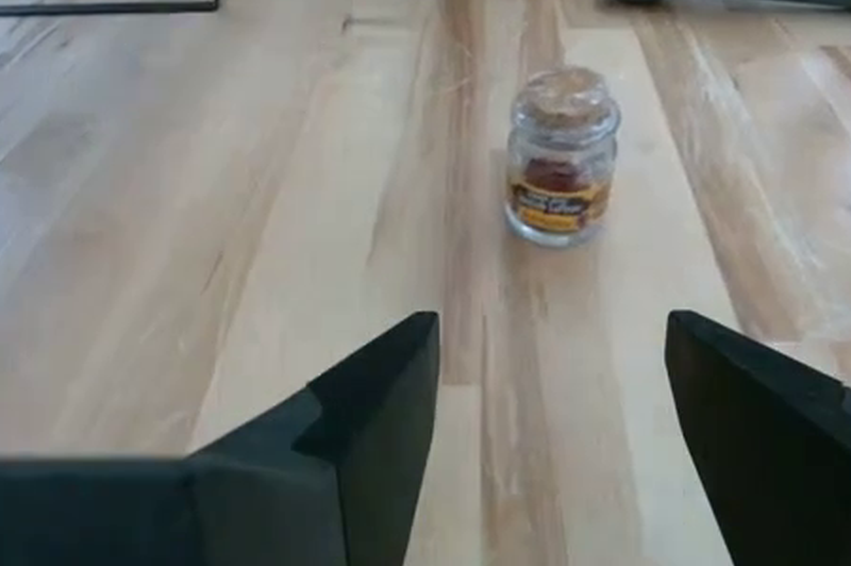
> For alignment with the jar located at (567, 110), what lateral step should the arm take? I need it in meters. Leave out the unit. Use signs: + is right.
0.01
